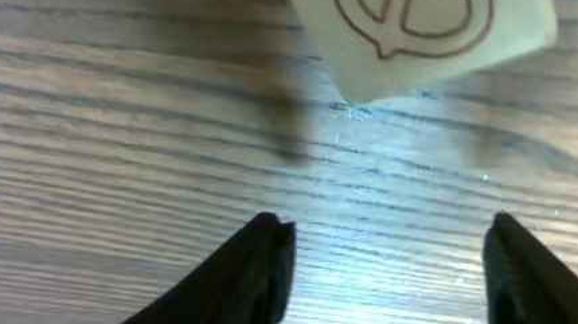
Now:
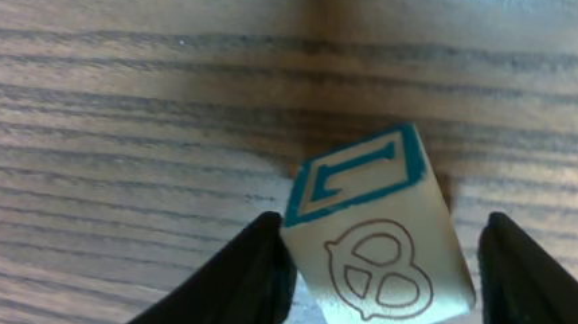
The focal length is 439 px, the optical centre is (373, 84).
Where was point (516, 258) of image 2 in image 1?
on the gripper
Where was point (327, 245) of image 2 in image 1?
moved
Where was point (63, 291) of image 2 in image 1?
[48, 65]
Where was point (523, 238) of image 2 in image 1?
on the gripper
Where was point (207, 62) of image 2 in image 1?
out of view
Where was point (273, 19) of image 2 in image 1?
out of view
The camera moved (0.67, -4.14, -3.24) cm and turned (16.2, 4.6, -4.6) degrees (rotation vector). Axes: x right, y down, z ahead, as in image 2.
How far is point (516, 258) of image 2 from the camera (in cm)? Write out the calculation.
Same point in image 1: it moves with the camera, so can't triangulate
Depth by eye ≈ 7.2 cm
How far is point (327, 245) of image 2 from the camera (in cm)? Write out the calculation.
Same point in image 1: it moved, so can't triangulate
Depth by eye ≈ 8.2 cm
